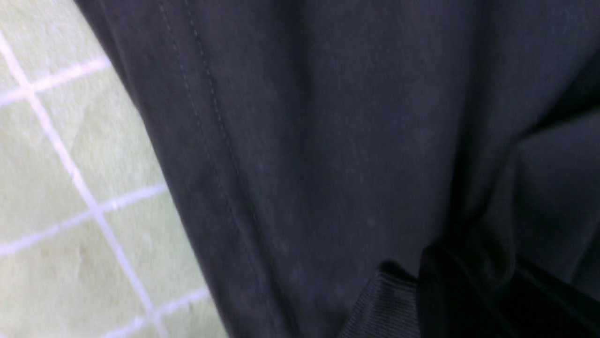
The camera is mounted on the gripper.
Give me the direct distance from the point at [159, 259] to the point at [70, 21].
[A] 0.050 m [B] 0.073 m
B
Find the distance between the point at [318, 170] and the camera.
[A] 0.084 m [B] 0.055 m [C] 0.197 m [D] 0.128 m
D
What is the direct line distance between the point at [137, 46] and the point at [326, 284]?
[A] 0.266 m [B] 0.091 m [C] 0.053 m [D] 0.156 m
B
What's the range from the camera to the point at [70, 21]?
[A] 0.237 m [B] 0.343 m [C] 0.164 m [D] 0.113 m
D
what is distance of the point at [137, 46] to the camera
[A] 0.220 m [B] 0.116 m [C] 0.418 m [D] 0.061 m
B
How much distance separates the camera from the point at [159, 259]?
[A] 0.136 m [B] 0.261 m [C] 0.071 m
A
